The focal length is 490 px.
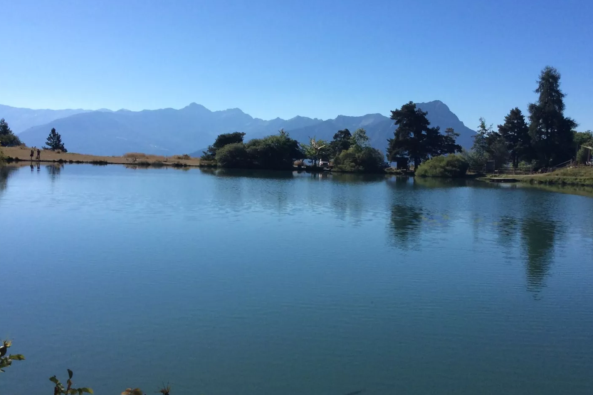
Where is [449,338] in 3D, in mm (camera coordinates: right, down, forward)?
(2733, 2519, 8686)

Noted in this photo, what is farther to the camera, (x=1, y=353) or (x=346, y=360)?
(x=346, y=360)

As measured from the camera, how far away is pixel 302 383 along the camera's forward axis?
686 centimetres

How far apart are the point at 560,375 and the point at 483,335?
64.6 inches

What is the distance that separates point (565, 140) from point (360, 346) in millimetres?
69744

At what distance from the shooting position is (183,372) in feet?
23.1

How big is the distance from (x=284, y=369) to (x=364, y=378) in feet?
3.86

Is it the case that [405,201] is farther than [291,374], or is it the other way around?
[405,201]

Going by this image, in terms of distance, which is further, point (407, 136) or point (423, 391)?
point (407, 136)

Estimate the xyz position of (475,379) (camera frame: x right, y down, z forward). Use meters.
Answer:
(2.62, 2.67, 7.14)

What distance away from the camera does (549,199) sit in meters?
37.1

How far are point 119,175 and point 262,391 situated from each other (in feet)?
163

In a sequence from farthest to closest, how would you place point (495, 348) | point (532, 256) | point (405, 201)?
point (405, 201) > point (532, 256) > point (495, 348)

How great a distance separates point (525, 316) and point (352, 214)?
51.1ft

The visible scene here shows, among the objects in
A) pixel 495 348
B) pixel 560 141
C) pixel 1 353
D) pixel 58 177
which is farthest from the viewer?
pixel 560 141

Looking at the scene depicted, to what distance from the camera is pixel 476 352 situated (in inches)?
320

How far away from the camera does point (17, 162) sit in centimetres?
6611

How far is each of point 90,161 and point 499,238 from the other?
68434 millimetres

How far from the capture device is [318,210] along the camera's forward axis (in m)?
26.8

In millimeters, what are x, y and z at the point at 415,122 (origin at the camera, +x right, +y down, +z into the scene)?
(17011, -10767, 70359)

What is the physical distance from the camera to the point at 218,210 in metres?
25.1

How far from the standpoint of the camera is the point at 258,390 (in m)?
6.63

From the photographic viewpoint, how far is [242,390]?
6.60 meters
